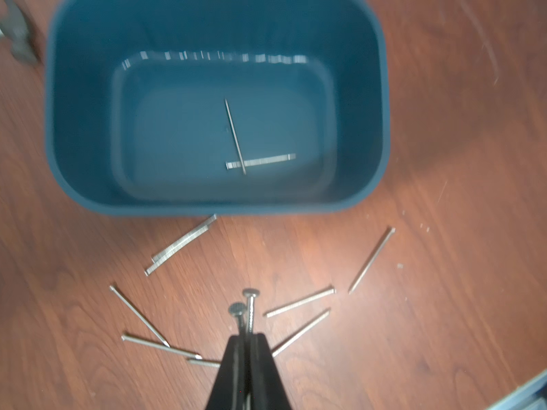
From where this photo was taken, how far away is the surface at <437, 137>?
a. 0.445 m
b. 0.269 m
b.

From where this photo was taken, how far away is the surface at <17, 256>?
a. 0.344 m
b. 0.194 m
b.

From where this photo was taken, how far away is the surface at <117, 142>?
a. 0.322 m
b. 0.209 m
b.

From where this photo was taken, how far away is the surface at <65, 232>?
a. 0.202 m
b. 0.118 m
a.

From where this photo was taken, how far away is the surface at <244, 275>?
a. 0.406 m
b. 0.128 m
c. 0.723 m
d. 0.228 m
d.

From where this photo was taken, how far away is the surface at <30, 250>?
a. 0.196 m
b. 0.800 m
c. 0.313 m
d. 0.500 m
a.

